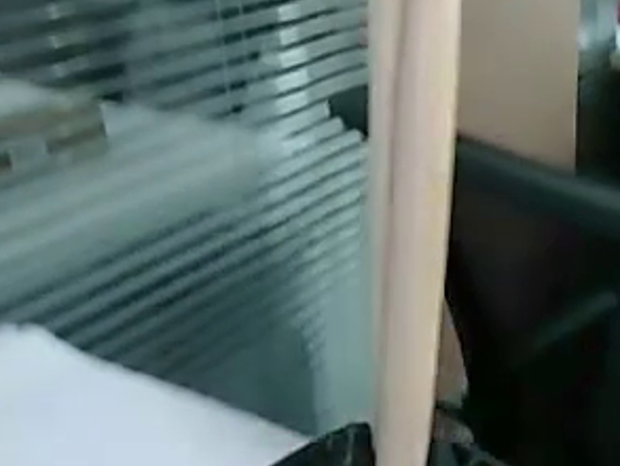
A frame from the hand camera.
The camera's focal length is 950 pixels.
<question>what's the real distance the point at (x=3, y=278) to the point at (x=331, y=251)
Answer in cm.</question>
<answer>They're about 40.9 cm apart.</answer>
<question>what's the real distance the point at (x=136, y=320) to the point at (x=87, y=212)
Answer in cm.</question>
<answer>They're about 11.5 cm apart.</answer>
<question>what's the real distance the point at (x=138, y=51) to the point at (x=534, y=11)
Answer in cm.</question>
<answer>They're about 63.9 cm apart.</answer>
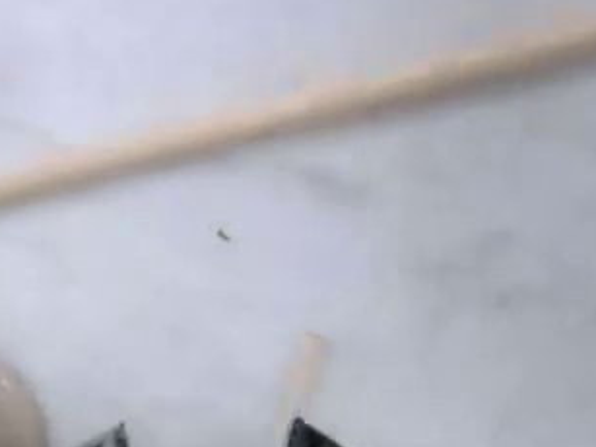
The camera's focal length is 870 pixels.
<question>what's the real distance the point at (x=507, y=308) to the point at (x=218, y=436)
Answer in cm.</question>
<answer>They're about 5.3 cm apart.</answer>
<question>what's the real distance the point at (x=169, y=348) to the point at (x=482, y=306)
Answer in cm.</question>
<answer>They're about 5.2 cm apart.</answer>
<question>what's the real distance the point at (x=492, y=249) to the point at (x=525, y=308)
Answer in cm.</question>
<answer>They're about 1.1 cm apart.</answer>
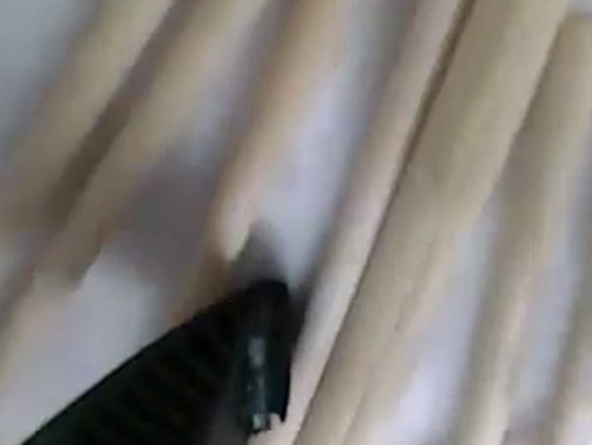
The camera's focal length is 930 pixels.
<question>what's the real distance the point at (x=77, y=11) to the point at (x=561, y=268)
Answer in cm.</question>
<answer>They're about 6.8 cm apart.</answer>
<question>what's the real distance the point at (x=176, y=375) to the point at (x=518, y=15)
Answer in cm.</question>
<answer>They're about 5.7 cm apart.</answer>
<question>what's the real distance the point at (x=512, y=42) to the point at (x=176, y=170)
Answer in cm.</question>
<answer>They're about 4.4 cm apart.</answer>
